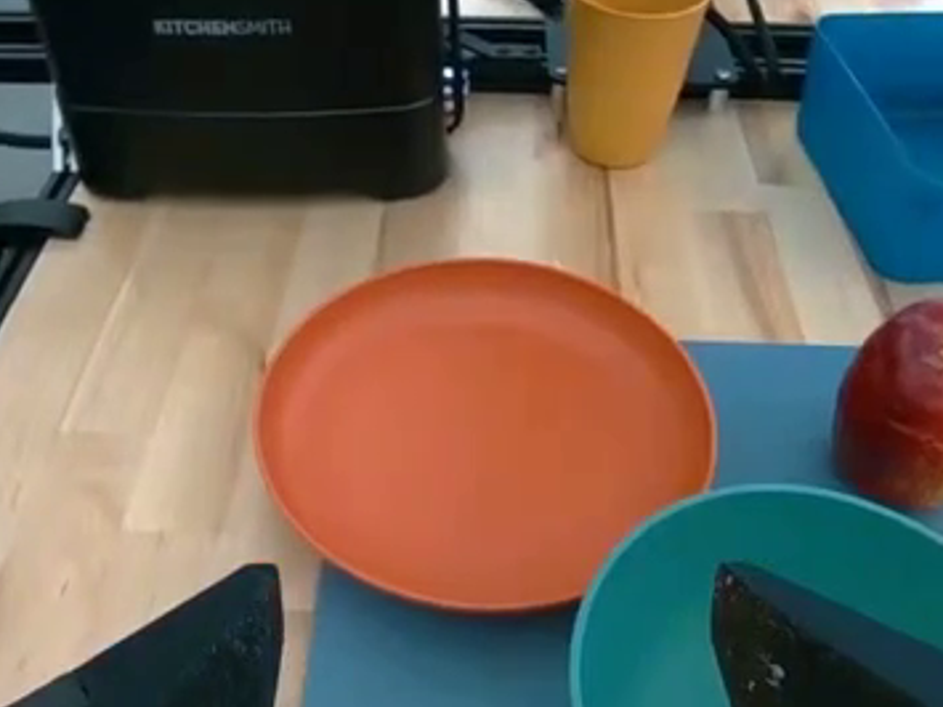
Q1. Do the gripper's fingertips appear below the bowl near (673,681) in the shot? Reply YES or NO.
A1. NO

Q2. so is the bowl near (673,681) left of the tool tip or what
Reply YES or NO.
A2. NO

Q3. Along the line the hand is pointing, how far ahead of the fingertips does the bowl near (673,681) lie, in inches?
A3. 6.5 inches

